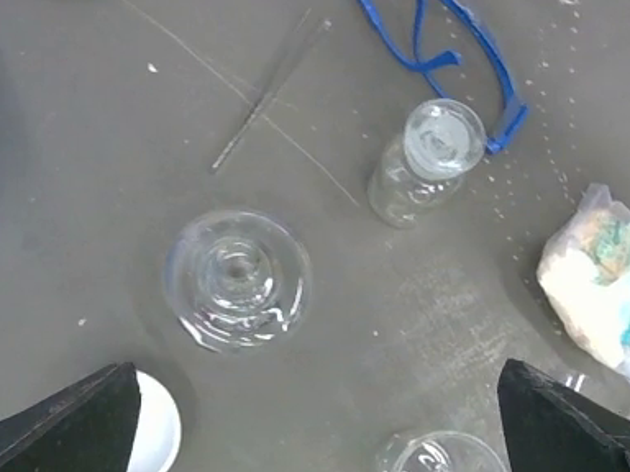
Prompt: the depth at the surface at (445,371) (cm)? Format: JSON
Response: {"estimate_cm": 37.3}

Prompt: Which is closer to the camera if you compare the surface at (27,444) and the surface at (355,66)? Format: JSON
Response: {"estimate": "surface at (27,444)"}

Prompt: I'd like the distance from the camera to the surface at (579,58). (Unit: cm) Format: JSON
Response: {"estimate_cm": 43.0}

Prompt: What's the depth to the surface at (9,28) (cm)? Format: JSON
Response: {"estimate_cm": 40.4}

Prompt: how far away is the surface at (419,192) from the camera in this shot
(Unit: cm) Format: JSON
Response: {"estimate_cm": 34.1}

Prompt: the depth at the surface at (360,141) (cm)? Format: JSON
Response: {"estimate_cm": 40.3}

